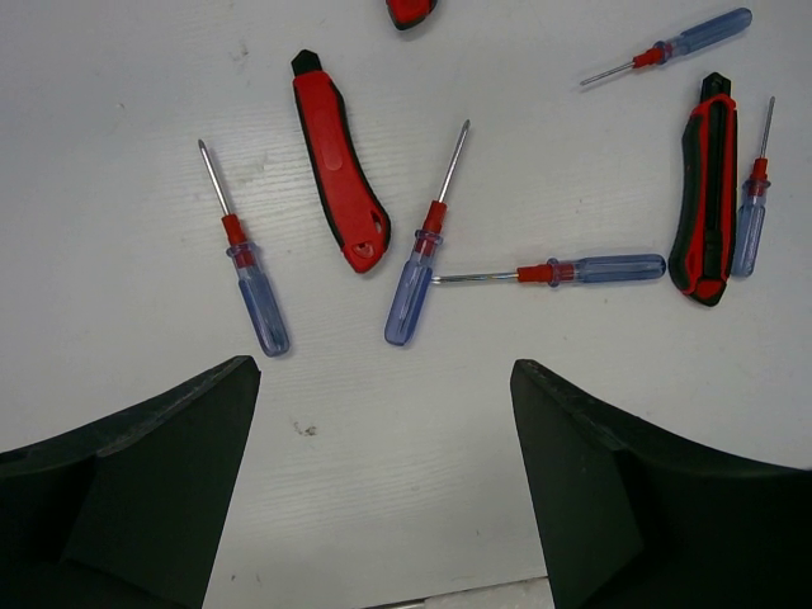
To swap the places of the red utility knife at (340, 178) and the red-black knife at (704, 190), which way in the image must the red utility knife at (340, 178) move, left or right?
Right
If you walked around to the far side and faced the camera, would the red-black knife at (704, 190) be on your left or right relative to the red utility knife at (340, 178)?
Left
